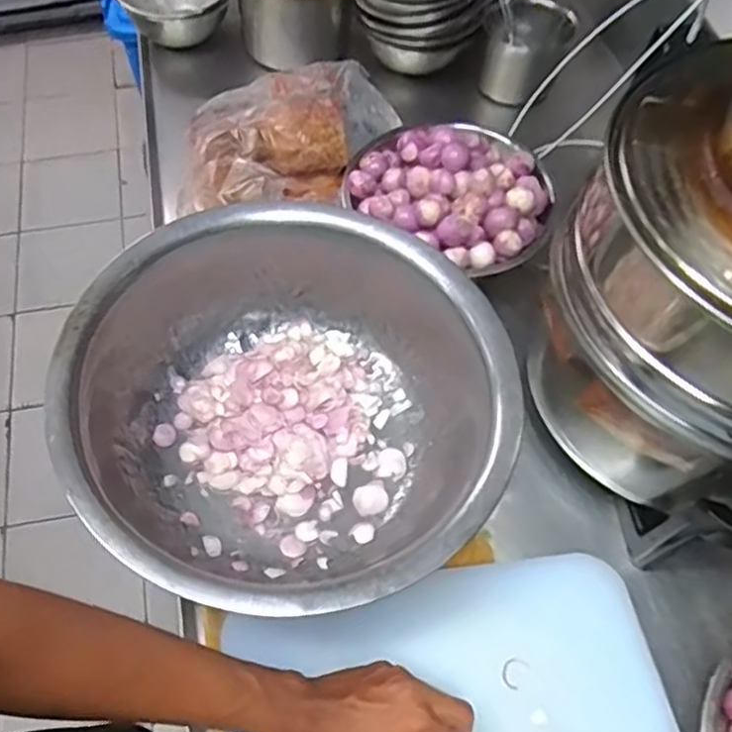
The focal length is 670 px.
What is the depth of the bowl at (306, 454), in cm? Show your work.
Endpoints: (43, 410), (523, 410)
Actual size ~ 43.4 cm
Size in the image = 523 - 43 = 480 px
Distance from the camera = focal length * actual size / size in the image = 670 * 43.4 / 480 = 60.6 cm
